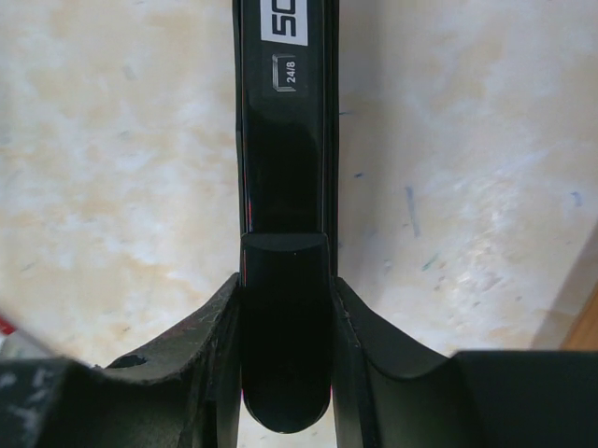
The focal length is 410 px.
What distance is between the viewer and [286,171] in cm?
11.9

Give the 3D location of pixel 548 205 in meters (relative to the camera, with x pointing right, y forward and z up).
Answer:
(0.105, 0.169, 0.008)

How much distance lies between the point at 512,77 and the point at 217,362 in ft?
0.500

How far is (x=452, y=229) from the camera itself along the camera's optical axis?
0.595ft

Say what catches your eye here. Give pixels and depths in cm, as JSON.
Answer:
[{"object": "black stapler", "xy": [284, 140], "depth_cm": 11.8}]

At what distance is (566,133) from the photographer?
15.9 centimetres

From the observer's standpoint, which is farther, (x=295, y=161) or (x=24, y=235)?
(x=24, y=235)

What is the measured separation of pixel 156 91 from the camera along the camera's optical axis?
198 mm

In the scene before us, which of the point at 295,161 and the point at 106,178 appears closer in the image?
the point at 295,161

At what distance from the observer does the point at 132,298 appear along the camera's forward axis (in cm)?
23.9

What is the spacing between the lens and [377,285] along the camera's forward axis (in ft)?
0.650

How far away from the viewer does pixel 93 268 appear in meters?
0.240

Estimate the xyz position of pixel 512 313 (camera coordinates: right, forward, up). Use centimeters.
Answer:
(9.9, 18.6, -4.1)

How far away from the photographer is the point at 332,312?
121 mm

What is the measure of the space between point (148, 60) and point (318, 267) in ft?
0.465

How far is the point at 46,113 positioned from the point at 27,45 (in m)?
0.034

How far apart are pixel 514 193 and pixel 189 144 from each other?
152mm

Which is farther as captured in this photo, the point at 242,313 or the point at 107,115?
the point at 107,115
